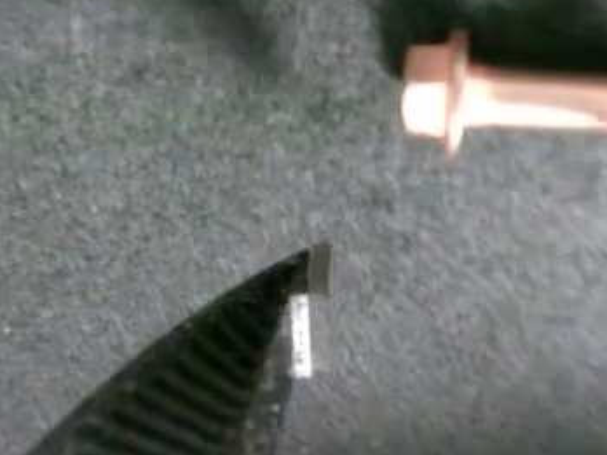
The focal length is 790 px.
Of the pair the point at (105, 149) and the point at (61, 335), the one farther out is the point at (61, 335).
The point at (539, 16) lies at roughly 12 centimetres from the camera.
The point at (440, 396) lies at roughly 18 centimetres from the camera.
